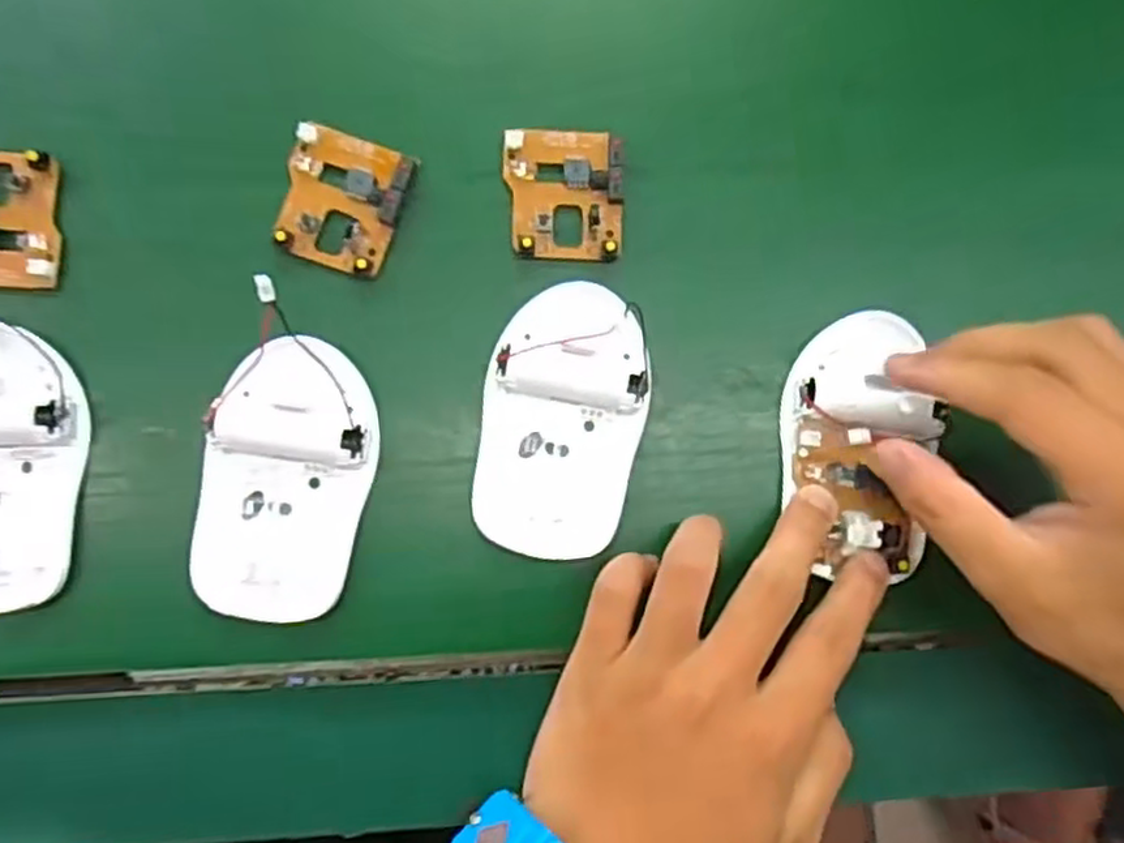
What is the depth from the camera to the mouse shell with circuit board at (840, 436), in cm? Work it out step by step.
Edges: (844, 316), (832, 580)
Physical size across the line of sight ~ 9.6 cm
Size in the image = sqrt((844 - 832)**2 + (580 - 316)**2) = 264 px
Focal length ~ 890 px
Distance = focal length * physical size / size in the image = 890 * 9.6 / 264 = 32.4 cm
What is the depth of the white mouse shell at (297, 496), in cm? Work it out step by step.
Edges: (313, 336), (256, 621)
Physical size across the line of sight ~ 10.2 cm
Size in the image = sqrt((313 - 256)**2 + (621 - 336)**2) = 291 px
Distance = focal length * physical size / size in the image = 890 * 10.2 / 291 = 31.2 cm
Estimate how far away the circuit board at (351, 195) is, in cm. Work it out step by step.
Edges: (359, 138), (317, 265)
Physical size across the line of sight ~ 5.0 cm
Size in the image = sqrt((359 - 317)**2 + (265 - 138)**2) = 134 px
Distance = focal length * physical size / size in the image = 890 * 5.0 / 134 = 33.2 cm
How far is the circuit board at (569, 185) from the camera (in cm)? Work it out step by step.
Edges: (560, 129), (560, 260)
Physical size across the line of sight ~ 4.9 cm
Size in the image = 260 - 129 = 131 px
Distance = focal length * physical size / size in the image = 890 * 4.9 / 131 = 33.3 cm
